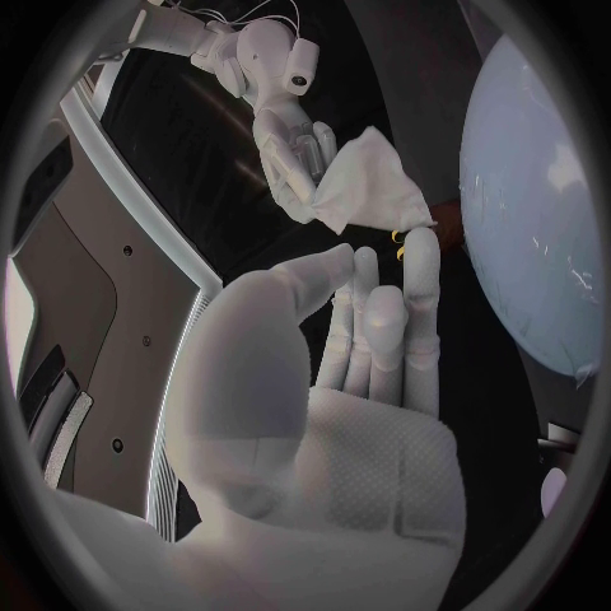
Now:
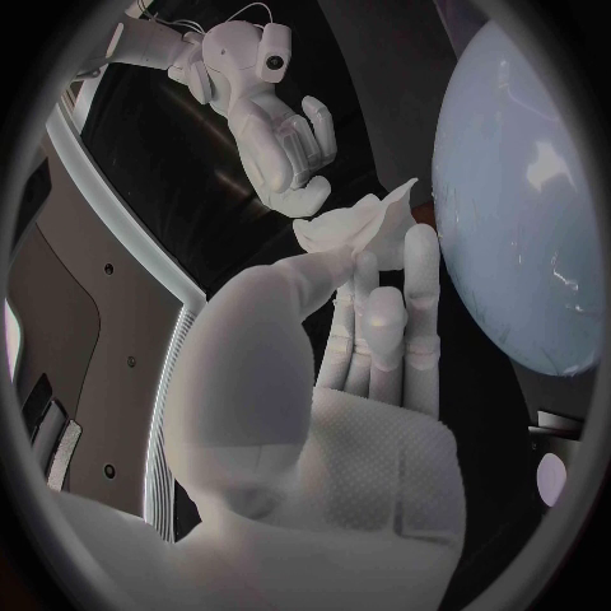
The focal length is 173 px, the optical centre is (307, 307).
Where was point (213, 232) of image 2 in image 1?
[232, 220]
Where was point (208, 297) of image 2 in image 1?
[224, 283]
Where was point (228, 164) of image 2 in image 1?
[248, 154]
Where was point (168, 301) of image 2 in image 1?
[185, 284]
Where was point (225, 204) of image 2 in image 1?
[245, 193]
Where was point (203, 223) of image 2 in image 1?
[222, 211]
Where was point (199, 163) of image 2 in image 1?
[219, 152]
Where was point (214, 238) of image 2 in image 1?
[233, 226]
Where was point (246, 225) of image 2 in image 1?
[265, 215]
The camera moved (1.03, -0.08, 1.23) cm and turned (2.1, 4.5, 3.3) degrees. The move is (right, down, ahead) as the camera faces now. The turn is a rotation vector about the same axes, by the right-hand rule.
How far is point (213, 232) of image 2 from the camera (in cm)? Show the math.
Same point in image 1: (232, 220)
Lens distortion: too large to triangulate
Estimated depth ≈ 115.0 cm
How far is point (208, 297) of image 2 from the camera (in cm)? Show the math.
Same point in image 1: (224, 283)
Lens distortion: too large to triangulate
Estimated depth ≈ 146.9 cm
